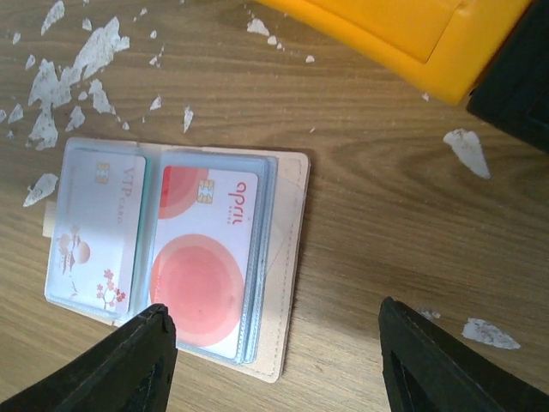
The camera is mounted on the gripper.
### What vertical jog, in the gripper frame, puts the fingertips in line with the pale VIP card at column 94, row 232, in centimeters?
down: 2.3 centimeters

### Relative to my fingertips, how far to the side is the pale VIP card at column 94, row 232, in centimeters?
left: 10.2 centimeters

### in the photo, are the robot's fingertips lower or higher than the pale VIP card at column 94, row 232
lower

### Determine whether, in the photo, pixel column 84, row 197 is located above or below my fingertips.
above

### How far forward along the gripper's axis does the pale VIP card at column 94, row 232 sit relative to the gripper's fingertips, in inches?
roughly 3.5 inches

